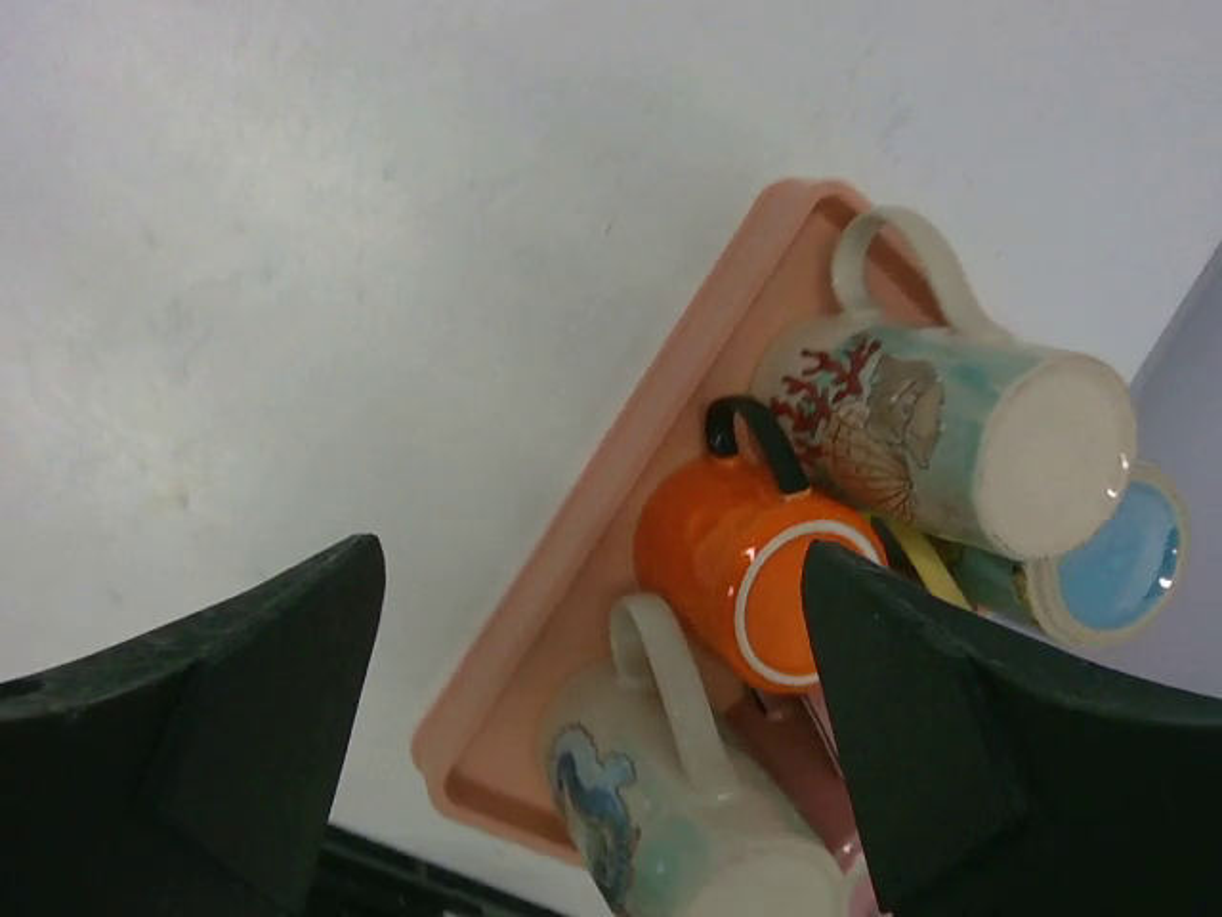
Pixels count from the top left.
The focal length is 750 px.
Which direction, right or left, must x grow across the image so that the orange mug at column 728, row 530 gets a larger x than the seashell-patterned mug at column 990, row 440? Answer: Left.
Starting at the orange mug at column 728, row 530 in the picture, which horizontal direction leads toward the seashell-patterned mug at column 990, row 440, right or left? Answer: Right.
